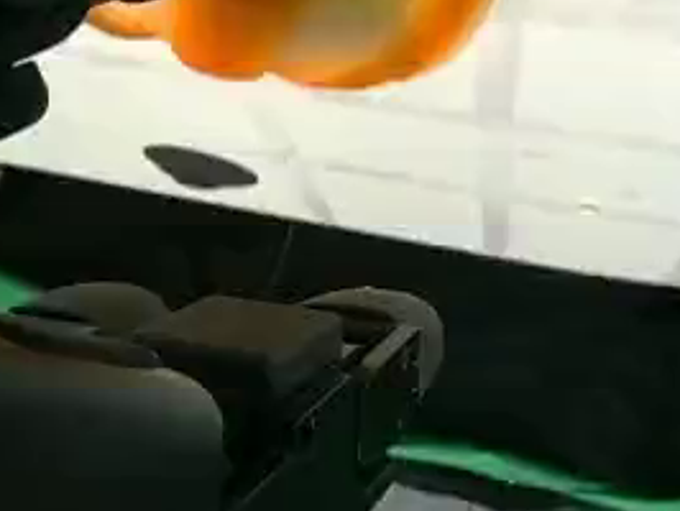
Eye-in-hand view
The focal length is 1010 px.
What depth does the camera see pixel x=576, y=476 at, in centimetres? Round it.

78 cm

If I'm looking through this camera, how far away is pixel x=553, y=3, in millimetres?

243 mm

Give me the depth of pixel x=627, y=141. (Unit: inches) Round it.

13 in

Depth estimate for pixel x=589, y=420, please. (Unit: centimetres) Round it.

79 cm

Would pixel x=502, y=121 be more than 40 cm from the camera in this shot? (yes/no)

no

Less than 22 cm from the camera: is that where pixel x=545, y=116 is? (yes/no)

no

